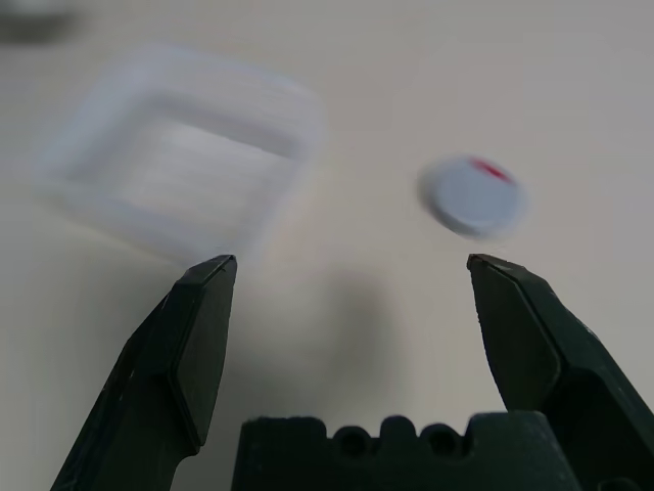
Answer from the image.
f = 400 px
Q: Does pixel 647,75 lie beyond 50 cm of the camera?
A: no
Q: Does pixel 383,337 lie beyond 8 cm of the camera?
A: yes
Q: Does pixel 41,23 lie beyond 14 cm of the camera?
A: yes
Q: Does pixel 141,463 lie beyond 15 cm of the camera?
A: no
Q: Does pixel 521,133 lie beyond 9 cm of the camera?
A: yes
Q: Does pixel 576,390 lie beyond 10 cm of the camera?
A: no
